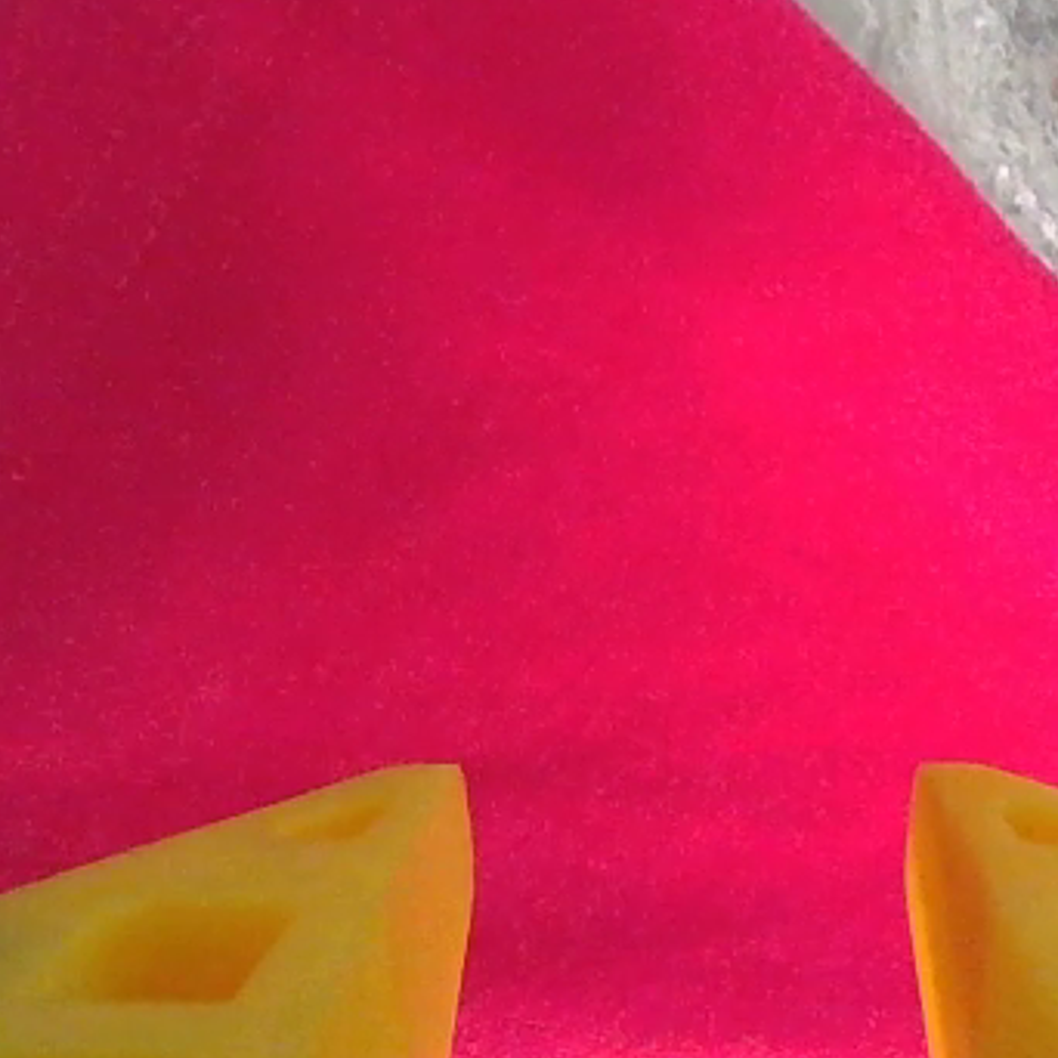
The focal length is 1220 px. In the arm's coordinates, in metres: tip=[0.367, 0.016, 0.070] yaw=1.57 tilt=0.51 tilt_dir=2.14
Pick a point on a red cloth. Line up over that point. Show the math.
Red cloth: at (307, 304)
Going straight down, the gripper lands at: (516, 631)
Offset right in the picture ~ -0.020 m
Offset up in the picture ~ 0.037 m
Picture right, in the arm's axes = (cos(yaw), sin(yaw)) = (cos(1.57), sin(1.57)) = (0.001, 1.000)
Picture up, in the arm's axes = (-sin(yaw), cos(yaw)) = (-1.000, 0.001)
Move = offset right * picture right + offset up * picture up = -0.020 * (0.001, 1.000) + 0.037 * (-1.000, 0.001) = (-0.037, -0.020) m
Target = tip + move = (0.367, 0.016) + (-0.037, -0.020) = (0.330, -0.004) m
Distance to move = sqrt((-0.037)**2 + (-0.020)**2) = 0.042 m
Lined up before moving (within 0.02 m)? 0.042 >= 0.02, so no
